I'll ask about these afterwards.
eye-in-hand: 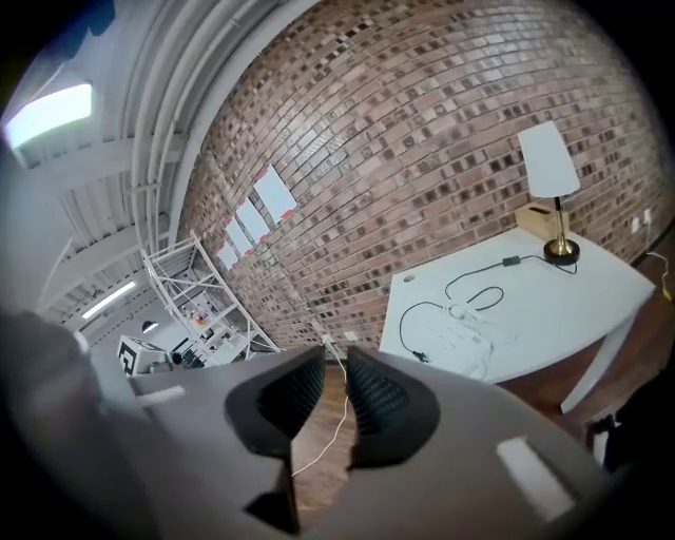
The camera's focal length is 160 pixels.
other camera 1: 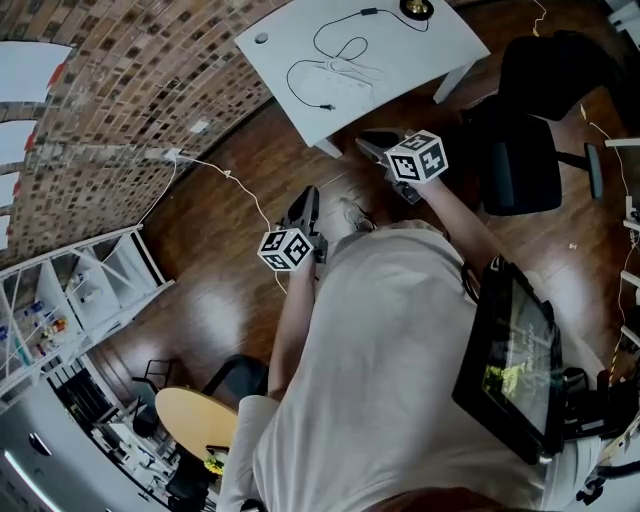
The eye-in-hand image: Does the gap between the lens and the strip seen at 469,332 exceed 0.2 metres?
yes
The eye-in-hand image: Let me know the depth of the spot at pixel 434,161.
The spot at pixel 434,161 lies at roughly 0.526 metres from the camera.
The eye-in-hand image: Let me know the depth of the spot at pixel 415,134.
From the lens, the spot at pixel 415,134 is about 0.503 metres away.
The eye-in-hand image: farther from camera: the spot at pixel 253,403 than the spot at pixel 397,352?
no
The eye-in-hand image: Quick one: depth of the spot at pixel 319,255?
Along the camera's viewing axis, the spot at pixel 319,255 is 0.963 metres out.
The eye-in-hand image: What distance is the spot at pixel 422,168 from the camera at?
The distance between the lens and the spot at pixel 422,168 is 0.557 metres.
